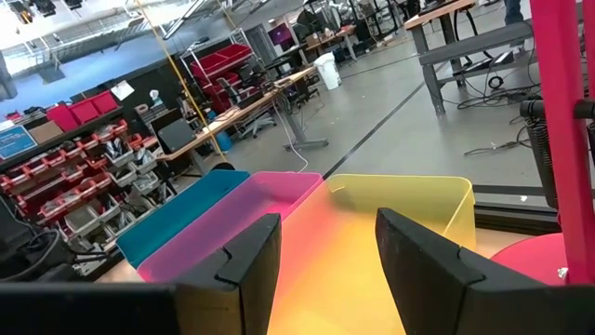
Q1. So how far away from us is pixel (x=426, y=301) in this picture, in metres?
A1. 0.07 m

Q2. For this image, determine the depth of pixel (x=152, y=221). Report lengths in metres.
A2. 0.65 m

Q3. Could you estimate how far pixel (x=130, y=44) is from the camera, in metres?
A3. 4.69 m

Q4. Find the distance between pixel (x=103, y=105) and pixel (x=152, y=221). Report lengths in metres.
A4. 1.81 m

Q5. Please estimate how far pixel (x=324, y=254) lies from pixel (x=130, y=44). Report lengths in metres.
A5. 5.48 m

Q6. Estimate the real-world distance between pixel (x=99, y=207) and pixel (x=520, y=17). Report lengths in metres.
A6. 3.21 m

